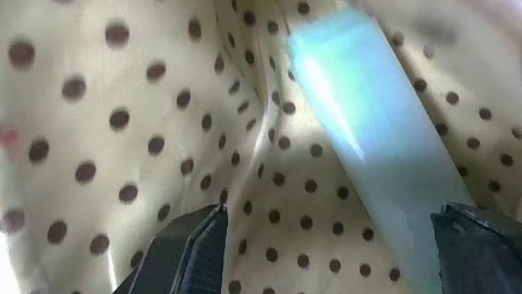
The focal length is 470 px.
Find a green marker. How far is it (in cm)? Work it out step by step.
Pixel: (370, 141)
Opposite edges: (358, 190), (444, 144)
Size in pixels = sqrt((444 - 358)^2 + (190 - 144)^2) = 98 px
Physical size: about 2.6 cm
Depth = focal length * physical size / size in pixels = 470 * 2.6 / 98 = 12.5 cm
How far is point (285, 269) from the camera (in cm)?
13.2
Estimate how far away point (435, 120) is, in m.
0.136
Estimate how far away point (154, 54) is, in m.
0.084
